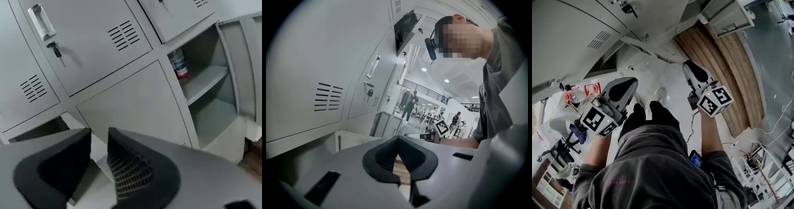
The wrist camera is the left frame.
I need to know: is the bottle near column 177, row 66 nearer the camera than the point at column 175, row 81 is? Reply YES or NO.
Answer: NO
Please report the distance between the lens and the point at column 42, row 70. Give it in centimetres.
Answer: 26.4 centimetres, roughly.
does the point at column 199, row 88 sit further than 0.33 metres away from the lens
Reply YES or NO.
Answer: YES
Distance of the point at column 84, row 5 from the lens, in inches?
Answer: Its depth is about 9.1 inches.
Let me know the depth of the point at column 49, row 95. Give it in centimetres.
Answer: Estimated at 29.4 centimetres.
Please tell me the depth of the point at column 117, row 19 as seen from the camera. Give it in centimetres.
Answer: It's 26.6 centimetres away.
